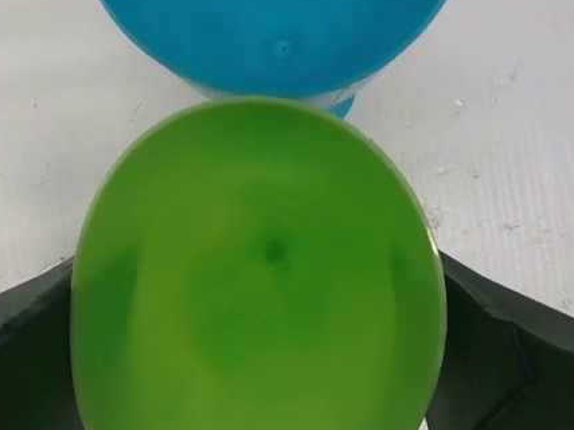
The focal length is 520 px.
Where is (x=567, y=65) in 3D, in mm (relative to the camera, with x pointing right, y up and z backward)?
(144, 77, -268)

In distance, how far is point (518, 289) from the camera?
271 millimetres

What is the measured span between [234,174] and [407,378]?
0.054m

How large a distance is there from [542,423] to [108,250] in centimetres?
8.2

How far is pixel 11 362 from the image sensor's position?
3.20 inches

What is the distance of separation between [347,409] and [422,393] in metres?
0.016

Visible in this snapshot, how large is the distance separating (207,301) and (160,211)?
0.074 ft

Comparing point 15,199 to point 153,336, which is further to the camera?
point 15,199

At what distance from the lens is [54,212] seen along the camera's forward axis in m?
0.275

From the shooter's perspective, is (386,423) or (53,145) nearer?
(386,423)

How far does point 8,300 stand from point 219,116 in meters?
0.054

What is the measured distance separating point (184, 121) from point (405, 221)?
0.159 feet

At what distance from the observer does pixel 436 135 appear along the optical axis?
270 mm

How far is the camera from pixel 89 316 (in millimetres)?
105

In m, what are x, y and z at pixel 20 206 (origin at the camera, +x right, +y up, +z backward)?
(-0.143, 0.005, -0.276)

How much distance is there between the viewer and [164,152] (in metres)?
0.107

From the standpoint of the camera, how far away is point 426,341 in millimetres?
103

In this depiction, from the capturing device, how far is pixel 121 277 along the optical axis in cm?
10.9

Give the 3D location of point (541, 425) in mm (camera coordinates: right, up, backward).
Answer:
(36, -29, -76)

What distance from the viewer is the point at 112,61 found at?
0.893 ft

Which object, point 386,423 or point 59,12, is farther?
point 59,12
